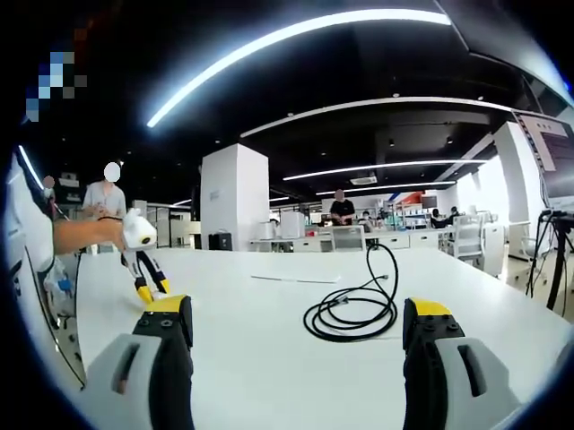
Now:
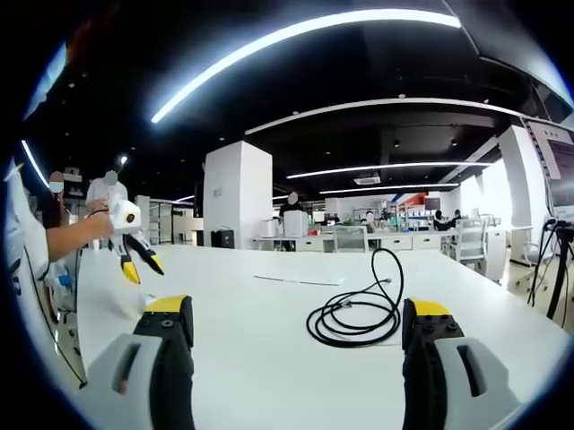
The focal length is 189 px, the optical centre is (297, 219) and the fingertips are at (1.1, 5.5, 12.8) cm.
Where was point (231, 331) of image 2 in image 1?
[230, 329]
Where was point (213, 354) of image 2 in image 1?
[212, 354]
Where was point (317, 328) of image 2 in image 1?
[314, 324]
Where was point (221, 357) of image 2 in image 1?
[220, 355]
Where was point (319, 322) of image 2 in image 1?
[315, 318]
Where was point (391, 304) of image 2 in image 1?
[387, 298]
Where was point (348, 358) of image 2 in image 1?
[346, 353]
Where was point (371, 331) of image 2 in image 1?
[368, 325]
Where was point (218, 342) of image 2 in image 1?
[217, 341]
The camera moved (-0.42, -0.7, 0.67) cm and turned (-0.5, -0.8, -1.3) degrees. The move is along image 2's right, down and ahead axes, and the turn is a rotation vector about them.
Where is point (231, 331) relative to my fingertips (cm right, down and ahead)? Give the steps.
Match in image 1: (230, 329)
Lens distortion: too large to triangulate
Depth ≈ 25.7 cm
Right of the camera ≈ -10.9 cm
Down from the camera ≈ 18.4 cm
From the fingertips = (right, down, depth) - fingertips = (-10.9, 18.4, 25.7) - (1.1, 5.5, 12.8) = (-12.0, 12.9, 12.9) cm
Would closing now pinch that exact spot? no
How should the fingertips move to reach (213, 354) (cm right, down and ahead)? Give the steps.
Match in image 1: (212, 354)
Lens distortion: too large to triangulate
Depth ≈ 18.6 cm
Right of the camera ≈ -11.4 cm
Down from the camera ≈ 18.2 cm
From the fingertips = (right, down, depth) - fingertips = (-11.4, 18.2, 18.6) - (1.1, 5.5, 12.8) = (-12.5, 12.7, 5.8) cm
Would closing now pinch that exact spot? no
